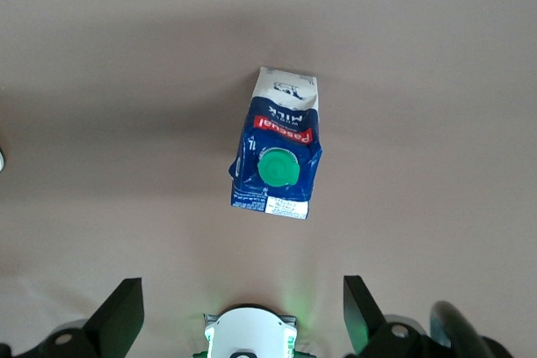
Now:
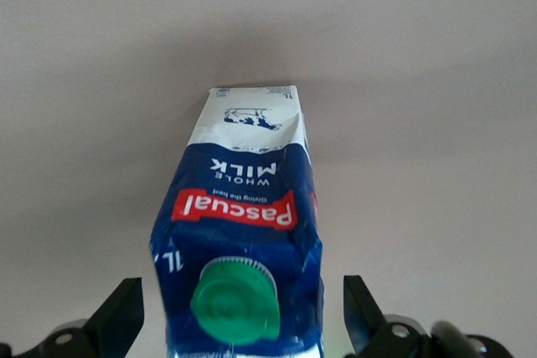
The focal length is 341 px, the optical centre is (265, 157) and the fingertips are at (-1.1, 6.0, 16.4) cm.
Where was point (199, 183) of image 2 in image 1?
[264, 115]
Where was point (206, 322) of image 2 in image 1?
[263, 174]
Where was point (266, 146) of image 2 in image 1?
[297, 107]
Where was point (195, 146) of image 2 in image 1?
[258, 97]
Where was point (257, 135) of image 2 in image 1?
[291, 100]
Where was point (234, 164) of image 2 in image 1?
[279, 111]
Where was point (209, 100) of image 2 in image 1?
[261, 74]
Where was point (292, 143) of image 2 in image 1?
[312, 108]
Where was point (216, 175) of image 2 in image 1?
[271, 114]
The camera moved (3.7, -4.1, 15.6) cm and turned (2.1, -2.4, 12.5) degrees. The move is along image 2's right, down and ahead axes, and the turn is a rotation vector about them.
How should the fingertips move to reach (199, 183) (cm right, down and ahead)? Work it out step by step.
Match in image 1: (264, 115)
Lens distortion: small
Without the rotation = (264, 115) rotated by (-2.1, 2.4, -12.5) degrees = (270, 127)
Shift in x = 270 − 199 = 71 px
Pixels from centre = 270 − 265 = 5 px
Depth = (focal length × move right − pixels from centre × move ahead) ÷ shift = (341 × 3.7 − 5 × 15.6) ÷ 71 = (1261.7 − 78) ÷ 71 = 1183.7 ÷ 71 = 16.7 cm
Right of the camera = (x − centre x) × depth ÷ focal length = (199 − 265) × 16.7 ÷ 341 = -3.2 cm
Down from the camera = (y − centre y) × depth ÷ focal length = (183 − 157) × 16.7 ÷ 341 = 1.3 cm
Offset = (right, down, depth) − fingertips = (-3.2, 1.3, 16.7) − (-1.1, 6.0, 16.4) = (-2.1, -4.7, 0.3) cm
Between the fingers? no
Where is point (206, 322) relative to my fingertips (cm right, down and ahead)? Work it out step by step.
Match in image 1: (263, 174)
Lens distortion: small
Without the rotation = (263, 174) rotated by (-2.1, 2.4, -12.5) degrees = (282, 185)
Shift in y = 185 − 322 = -137 px
Pixels from centre = 185 − 157 = 28 px
Depth = (focal length × move down − pixels from centre × move ahead) ÷ shift = (341 × (-4.1) − 28 × 15.6) ÷ (-137) = (-1398.1 − 436.8) ÷ (-137) = -1834.9 ÷ (-137) = 13.4 cm
Right of the camera = (x − centre x) × depth ÷ focal length = (206 − 265) × 13.4 ÷ 341 = -2.3 cm
Down from the camera = (y − centre y) × depth ÷ focal length = (322 − 157) × 13.4 ÷ 341 = 6.5 cm
Offset = (right, down, depth) − fingertips = (-2.3, 6.5, 13.4) − (-1.1, 6.0, 16.4) = (-1.2, 0.5, -3.0) cm
Between the fingers? maybe
